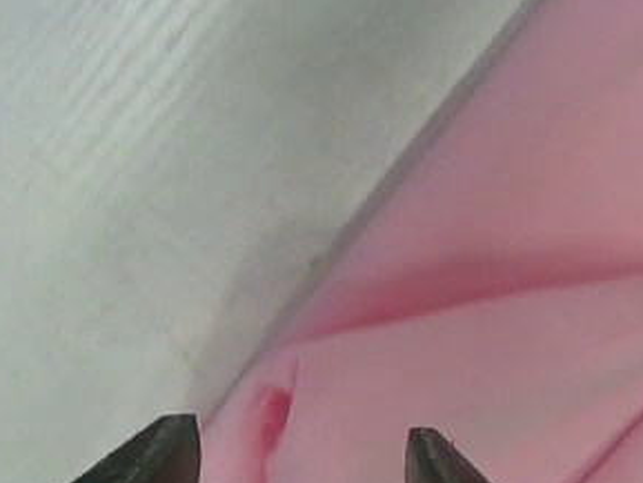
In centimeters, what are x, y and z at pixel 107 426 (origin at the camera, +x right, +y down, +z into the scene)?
(-6.5, 5.6, 26.2)

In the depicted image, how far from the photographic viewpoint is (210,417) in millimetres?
261

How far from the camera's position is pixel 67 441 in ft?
0.87

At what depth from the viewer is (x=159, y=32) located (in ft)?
0.73

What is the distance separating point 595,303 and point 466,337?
0.04 m

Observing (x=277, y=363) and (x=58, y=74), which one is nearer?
(x=58, y=74)

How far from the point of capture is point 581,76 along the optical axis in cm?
22.5

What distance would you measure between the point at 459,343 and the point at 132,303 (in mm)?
93

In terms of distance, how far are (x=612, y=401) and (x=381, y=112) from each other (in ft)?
0.36

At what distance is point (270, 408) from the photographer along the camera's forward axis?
0.25 meters

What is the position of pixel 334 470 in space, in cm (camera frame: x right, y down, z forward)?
(0.4, 6.7, 25.2)

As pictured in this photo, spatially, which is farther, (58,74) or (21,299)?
(21,299)

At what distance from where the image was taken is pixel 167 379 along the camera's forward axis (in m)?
0.26

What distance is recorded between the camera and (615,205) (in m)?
0.23

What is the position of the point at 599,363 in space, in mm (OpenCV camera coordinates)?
(80, 35, 249)

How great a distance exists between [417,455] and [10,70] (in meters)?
0.15

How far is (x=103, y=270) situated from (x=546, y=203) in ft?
0.40

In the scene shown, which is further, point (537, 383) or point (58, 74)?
point (537, 383)

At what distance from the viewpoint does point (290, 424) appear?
0.819ft

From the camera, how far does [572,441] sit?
0.854 feet
